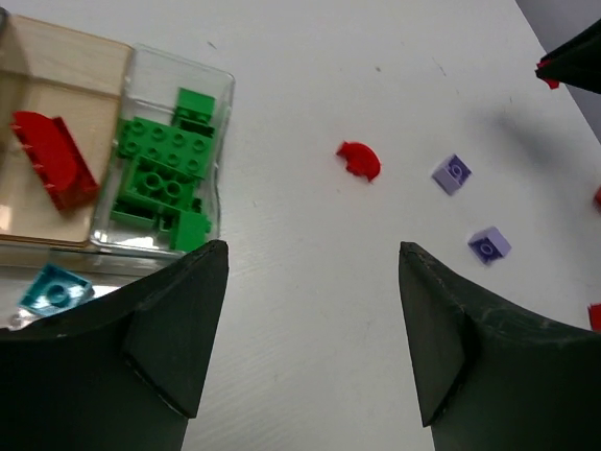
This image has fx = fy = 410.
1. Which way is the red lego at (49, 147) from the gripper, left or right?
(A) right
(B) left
B
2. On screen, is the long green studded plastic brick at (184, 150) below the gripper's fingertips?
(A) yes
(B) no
B
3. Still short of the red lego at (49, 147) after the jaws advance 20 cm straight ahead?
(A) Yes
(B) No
B
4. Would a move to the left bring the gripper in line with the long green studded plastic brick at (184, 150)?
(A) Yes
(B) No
A
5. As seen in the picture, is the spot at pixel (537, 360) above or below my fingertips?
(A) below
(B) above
A
